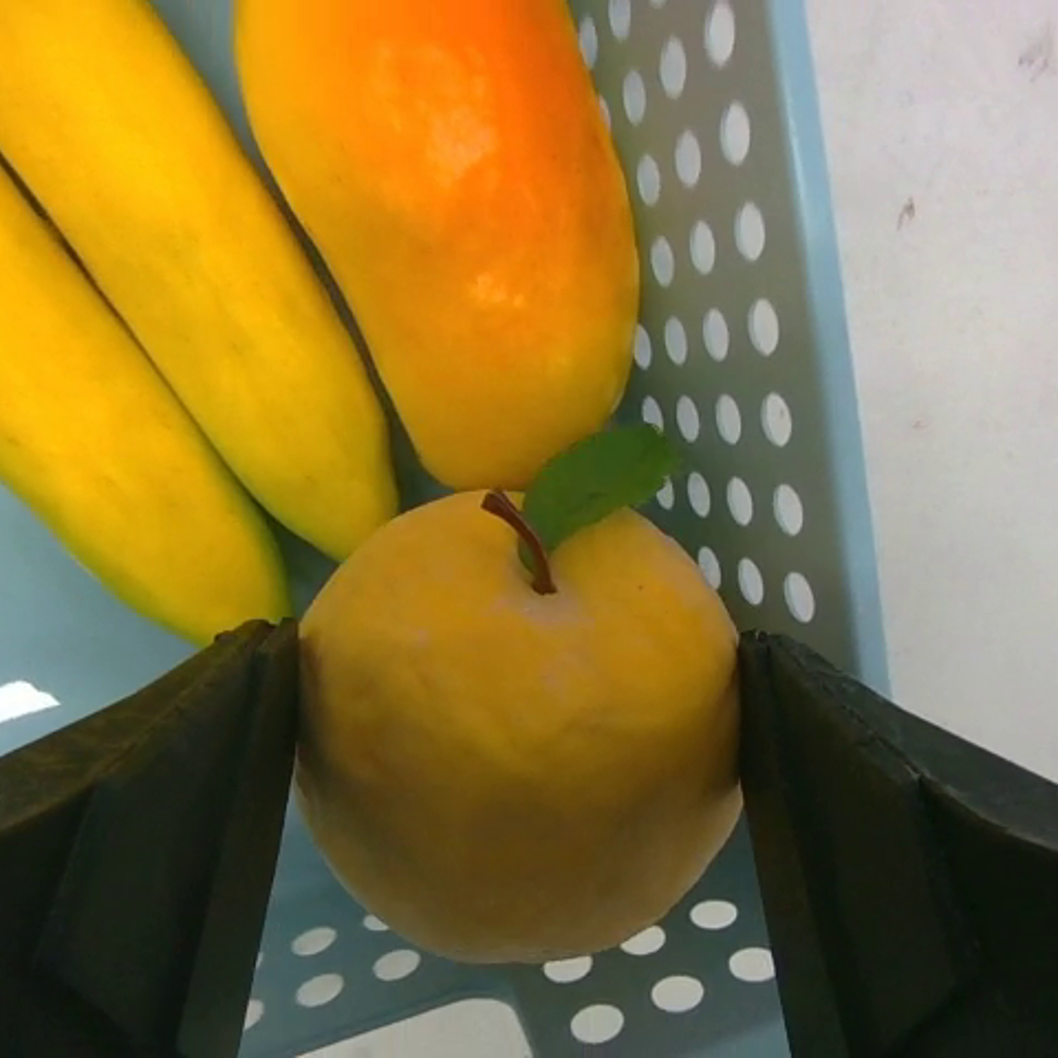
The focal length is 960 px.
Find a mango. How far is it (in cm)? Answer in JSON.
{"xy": [459, 219], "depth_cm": 15.6}
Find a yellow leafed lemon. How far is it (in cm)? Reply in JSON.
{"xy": [519, 748], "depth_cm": 12.4}
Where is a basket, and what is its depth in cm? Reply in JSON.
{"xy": [732, 287], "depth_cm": 15.5}
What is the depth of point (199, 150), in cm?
15.9
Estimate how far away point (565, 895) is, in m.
0.129
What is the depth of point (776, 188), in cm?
13.9
